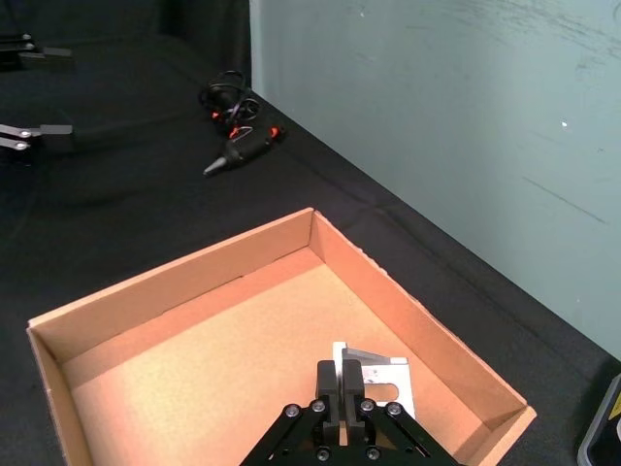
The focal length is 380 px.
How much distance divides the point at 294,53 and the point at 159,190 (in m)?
0.665

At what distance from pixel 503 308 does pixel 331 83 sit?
25.97 inches

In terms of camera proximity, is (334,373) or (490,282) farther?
(490,282)

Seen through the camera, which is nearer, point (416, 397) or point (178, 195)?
point (416, 397)

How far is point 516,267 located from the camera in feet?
2.051

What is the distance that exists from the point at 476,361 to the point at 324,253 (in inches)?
5.42

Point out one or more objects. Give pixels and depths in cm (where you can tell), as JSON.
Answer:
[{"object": "box floor", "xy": [224, 359], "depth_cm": 24.6}, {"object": "angle iron", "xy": [381, 385]}]

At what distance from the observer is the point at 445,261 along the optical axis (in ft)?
1.106

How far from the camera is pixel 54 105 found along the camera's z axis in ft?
1.505

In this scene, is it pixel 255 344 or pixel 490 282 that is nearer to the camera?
pixel 255 344

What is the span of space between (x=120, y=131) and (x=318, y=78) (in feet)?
1.768

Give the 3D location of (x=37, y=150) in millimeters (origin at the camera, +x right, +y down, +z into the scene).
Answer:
(-182, -56, 254)

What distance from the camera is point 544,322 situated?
0.980 feet

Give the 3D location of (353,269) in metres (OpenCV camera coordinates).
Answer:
(0.033, 0.027, 0.290)

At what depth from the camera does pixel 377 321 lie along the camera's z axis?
28.2cm

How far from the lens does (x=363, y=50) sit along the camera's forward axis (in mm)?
722

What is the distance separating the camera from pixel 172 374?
23.6cm

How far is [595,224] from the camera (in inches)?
19.93
